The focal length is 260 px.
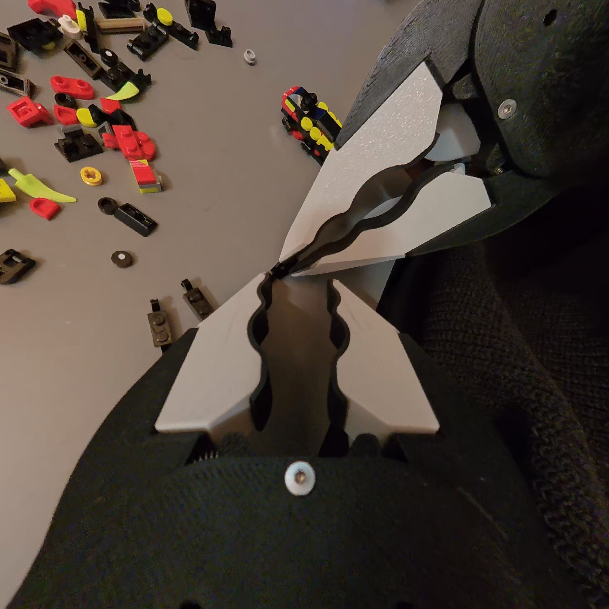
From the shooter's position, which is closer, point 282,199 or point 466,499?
point 466,499

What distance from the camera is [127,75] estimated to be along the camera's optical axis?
13.7 cm

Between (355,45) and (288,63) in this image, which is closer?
(288,63)

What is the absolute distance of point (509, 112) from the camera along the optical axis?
0.093m

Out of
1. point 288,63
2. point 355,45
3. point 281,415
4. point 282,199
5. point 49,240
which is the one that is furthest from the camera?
point 355,45

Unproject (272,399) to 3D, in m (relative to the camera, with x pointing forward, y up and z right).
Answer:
(0.140, -0.052, -0.018)

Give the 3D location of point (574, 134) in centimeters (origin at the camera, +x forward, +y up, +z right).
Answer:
(9.3, 6.2, 9.8)

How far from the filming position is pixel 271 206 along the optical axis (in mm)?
169

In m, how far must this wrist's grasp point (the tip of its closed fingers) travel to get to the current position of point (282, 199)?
0.063

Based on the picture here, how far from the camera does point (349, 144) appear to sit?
0.356 feet

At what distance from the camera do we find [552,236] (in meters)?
0.197

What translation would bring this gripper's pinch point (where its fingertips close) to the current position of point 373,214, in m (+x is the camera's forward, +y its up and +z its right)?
(0.011, 0.043, 0.044)

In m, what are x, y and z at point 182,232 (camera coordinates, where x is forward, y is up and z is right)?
(0.138, 0.039, -0.066)

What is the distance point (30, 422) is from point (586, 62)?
233mm

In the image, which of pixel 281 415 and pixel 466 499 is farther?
pixel 281 415

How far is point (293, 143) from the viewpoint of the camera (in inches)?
7.39

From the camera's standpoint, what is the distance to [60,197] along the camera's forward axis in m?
0.114

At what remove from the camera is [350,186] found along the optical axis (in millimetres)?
117

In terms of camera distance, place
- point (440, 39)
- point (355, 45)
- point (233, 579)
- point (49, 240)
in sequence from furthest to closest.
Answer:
point (355, 45) > point (49, 240) > point (440, 39) > point (233, 579)

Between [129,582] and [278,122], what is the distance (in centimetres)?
22.7

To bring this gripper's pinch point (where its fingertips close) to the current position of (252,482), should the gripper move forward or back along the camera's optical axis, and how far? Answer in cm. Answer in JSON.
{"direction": "back", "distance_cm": 10.3}

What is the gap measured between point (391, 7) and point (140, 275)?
0.411 m

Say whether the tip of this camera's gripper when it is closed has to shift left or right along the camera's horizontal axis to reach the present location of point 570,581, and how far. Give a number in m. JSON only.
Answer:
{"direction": "right", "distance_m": 0.043}

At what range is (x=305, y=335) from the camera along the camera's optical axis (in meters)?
0.163

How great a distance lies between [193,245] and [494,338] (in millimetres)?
162

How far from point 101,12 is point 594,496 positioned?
0.316 m

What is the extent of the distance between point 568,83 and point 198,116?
173mm
